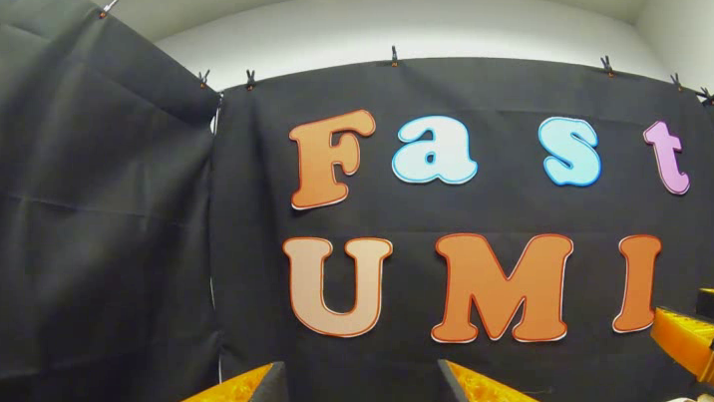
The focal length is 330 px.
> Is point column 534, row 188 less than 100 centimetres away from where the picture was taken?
Yes
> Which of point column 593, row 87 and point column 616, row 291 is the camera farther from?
Point column 593, row 87
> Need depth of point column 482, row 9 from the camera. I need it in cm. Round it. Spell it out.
One hundred fifty centimetres
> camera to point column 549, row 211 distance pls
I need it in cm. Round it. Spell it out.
Sixty-nine centimetres
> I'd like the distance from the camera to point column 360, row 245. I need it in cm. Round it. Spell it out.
Eighty-four centimetres
